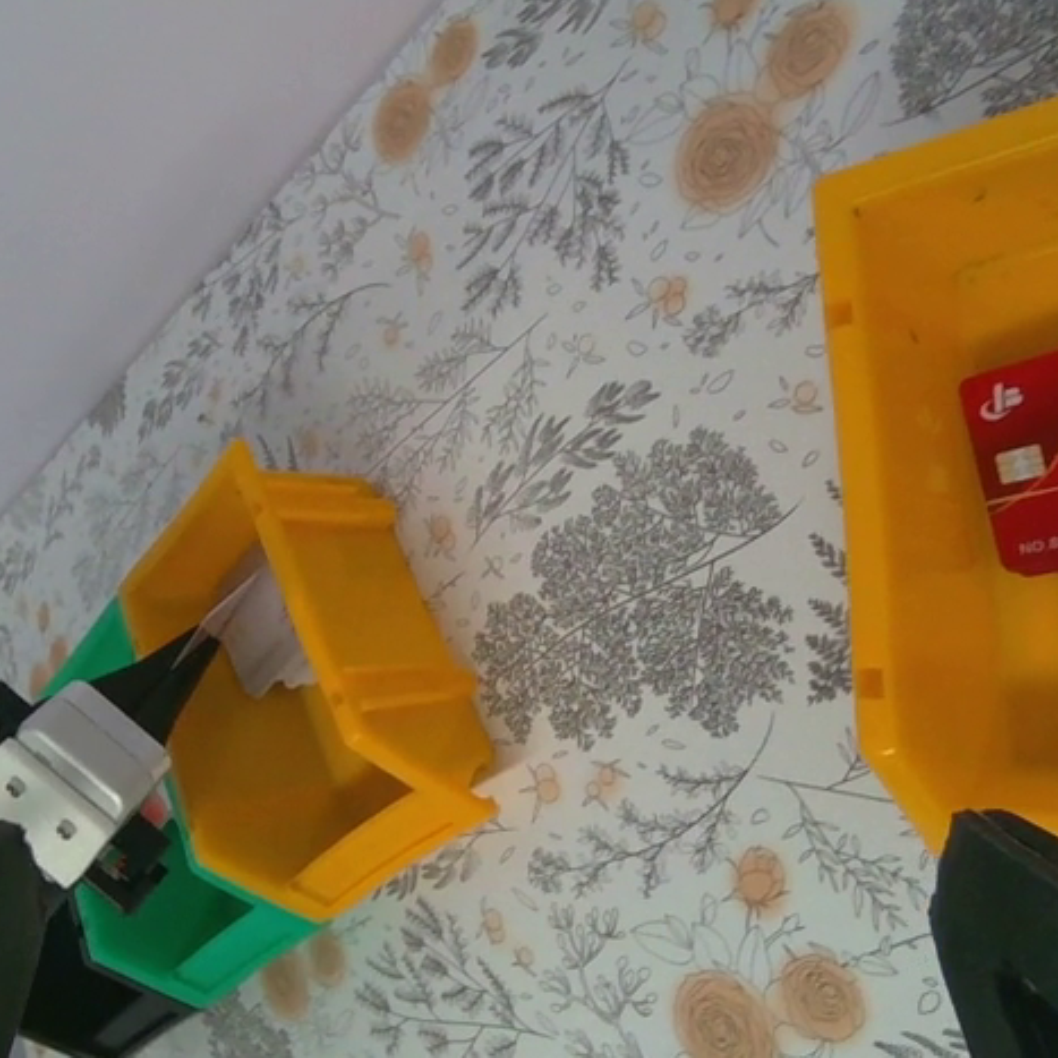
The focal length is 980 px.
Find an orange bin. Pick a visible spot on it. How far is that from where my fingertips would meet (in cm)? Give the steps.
Where the fingertips would meet: pixel (495, 869), depth: about 9.5 cm
Orange bin: pixel (327, 769), depth: about 47.3 cm
Forward = object depth - fingertip depth = 47.3 - 9.5 = 37.8 cm
Right of the fingertips: about -7.4 cm
Down from the fingertips: about 8.6 cm
Total distance = sqrt(forward^2 + right^2 + down^2) = sqrt(37.8^2 + (-7.4)^2 + 8.6^2) = 39.5 cm
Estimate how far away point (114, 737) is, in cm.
30.3
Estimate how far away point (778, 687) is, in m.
0.323
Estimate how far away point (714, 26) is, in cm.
34.7
